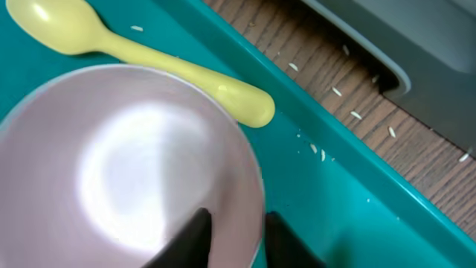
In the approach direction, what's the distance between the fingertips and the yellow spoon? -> 75mm
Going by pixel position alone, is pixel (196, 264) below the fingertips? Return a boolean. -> True
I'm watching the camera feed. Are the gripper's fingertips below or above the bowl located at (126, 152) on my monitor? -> Below
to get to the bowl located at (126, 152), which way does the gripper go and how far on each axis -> Left: 59mm, up: 6mm, forward: 41mm
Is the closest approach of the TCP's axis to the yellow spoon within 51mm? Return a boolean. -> False
